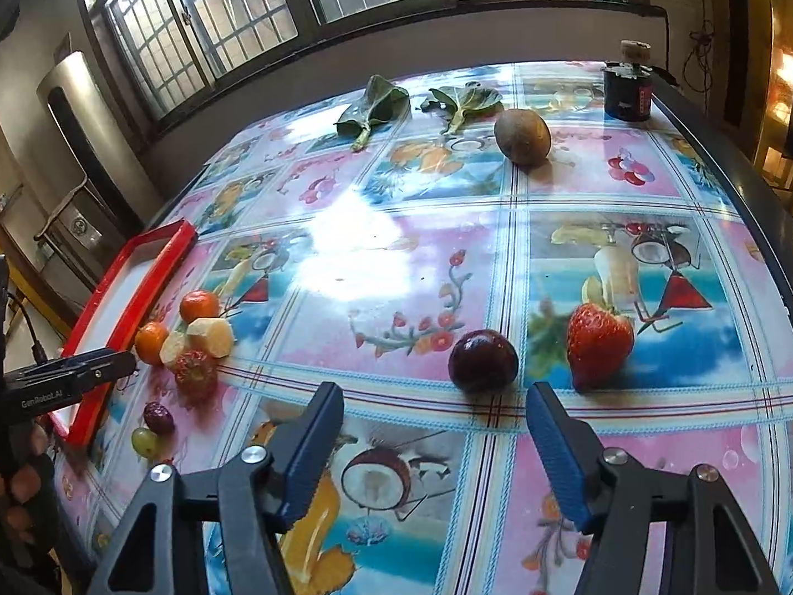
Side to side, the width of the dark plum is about thirty millimetres.
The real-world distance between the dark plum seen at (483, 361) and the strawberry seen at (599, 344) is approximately forty-eight millimetres.
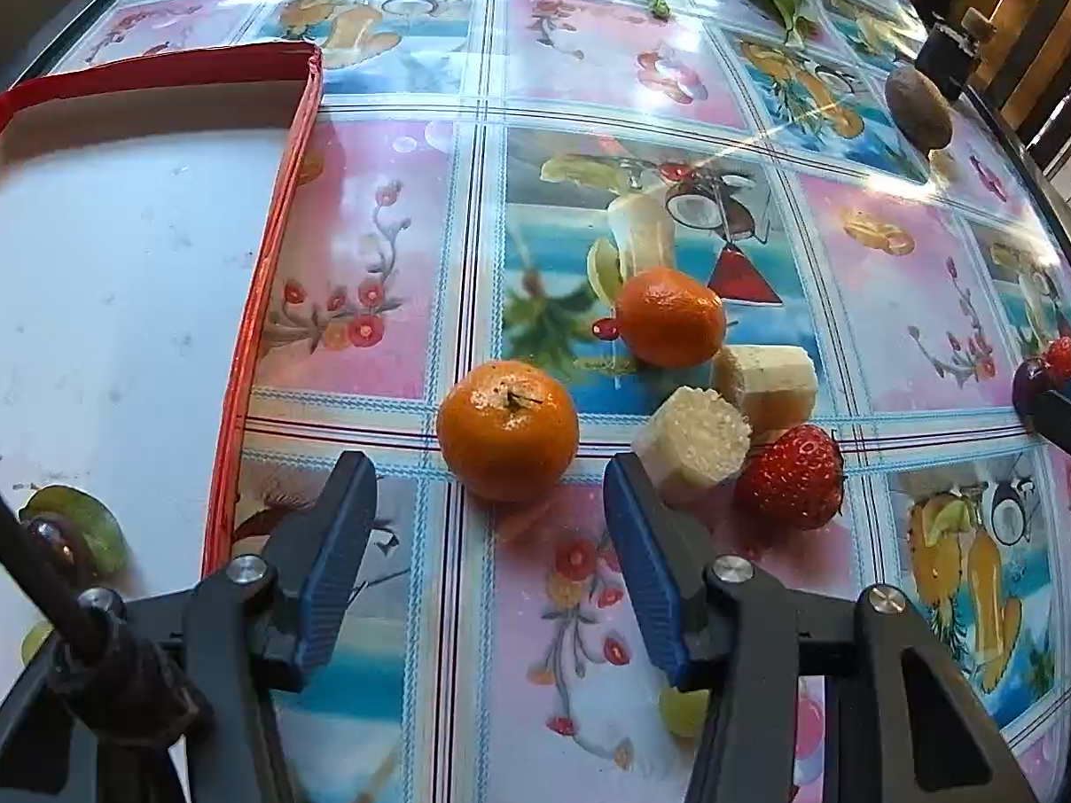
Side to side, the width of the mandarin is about thirty-five millimetres.
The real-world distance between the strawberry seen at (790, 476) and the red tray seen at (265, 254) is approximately one hundred fifty-nine millimetres.
